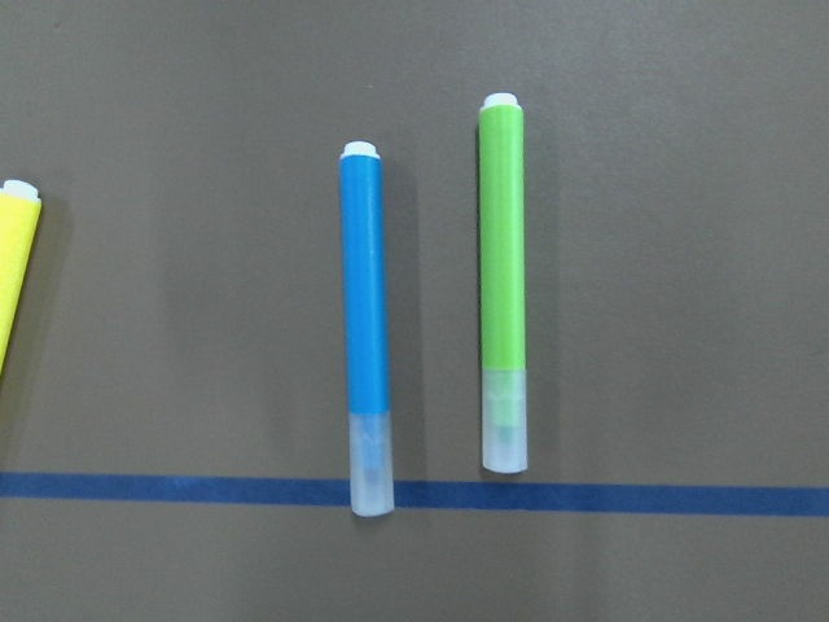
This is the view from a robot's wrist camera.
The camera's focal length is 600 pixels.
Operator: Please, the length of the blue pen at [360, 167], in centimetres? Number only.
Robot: 13
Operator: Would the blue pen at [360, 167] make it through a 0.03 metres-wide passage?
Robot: Yes.
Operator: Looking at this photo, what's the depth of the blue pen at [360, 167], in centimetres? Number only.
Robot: 21
